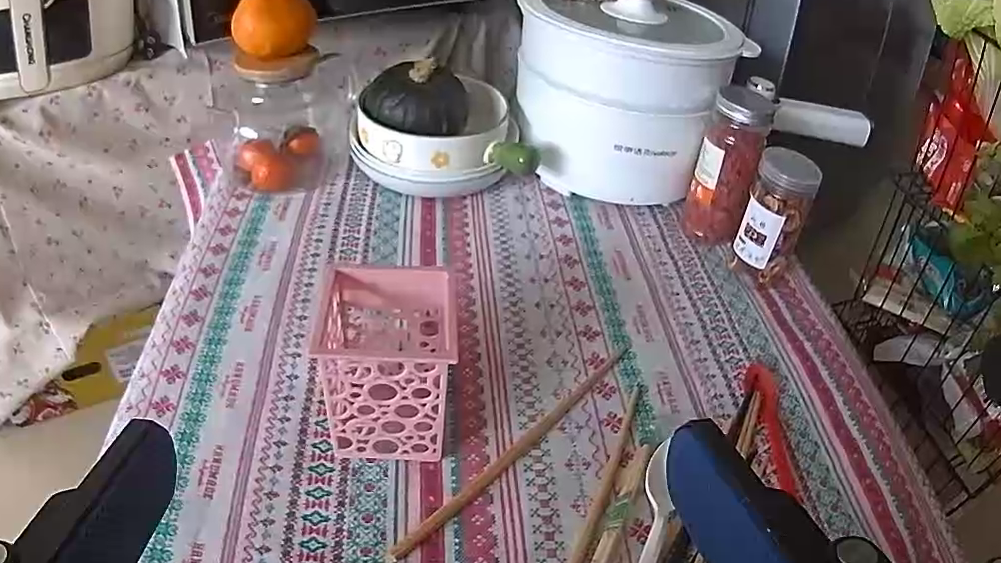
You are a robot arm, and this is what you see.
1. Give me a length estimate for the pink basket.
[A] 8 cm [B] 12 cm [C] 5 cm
B
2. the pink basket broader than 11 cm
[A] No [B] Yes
A
